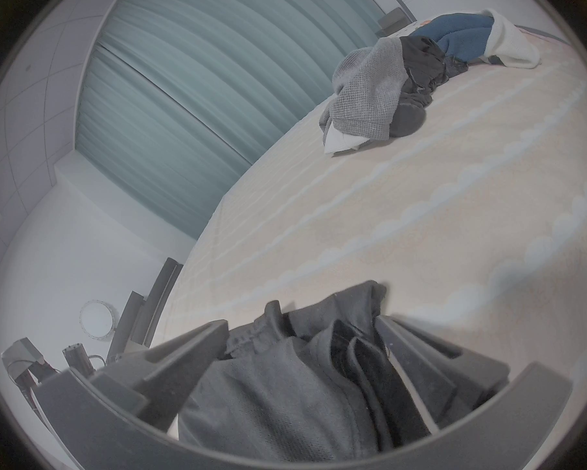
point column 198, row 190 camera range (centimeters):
175.2
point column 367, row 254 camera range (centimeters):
12.9
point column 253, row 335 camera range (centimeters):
14.8
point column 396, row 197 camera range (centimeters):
13.6
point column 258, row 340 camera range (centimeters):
14.2
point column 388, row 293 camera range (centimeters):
10.0
